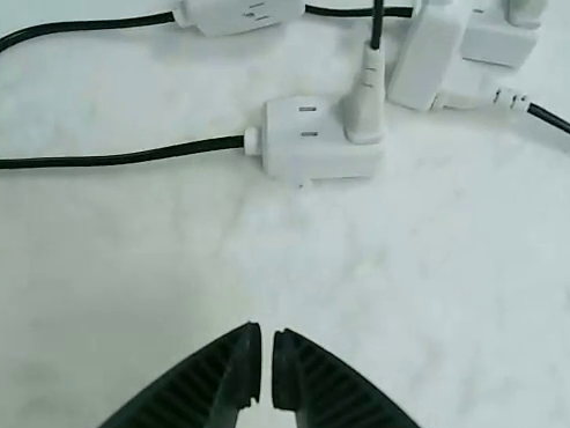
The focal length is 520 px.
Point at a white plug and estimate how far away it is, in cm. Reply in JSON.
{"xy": [219, 17], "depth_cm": 23.2}
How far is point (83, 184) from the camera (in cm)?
23.2
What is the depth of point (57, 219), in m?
0.224
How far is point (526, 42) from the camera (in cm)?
23.0
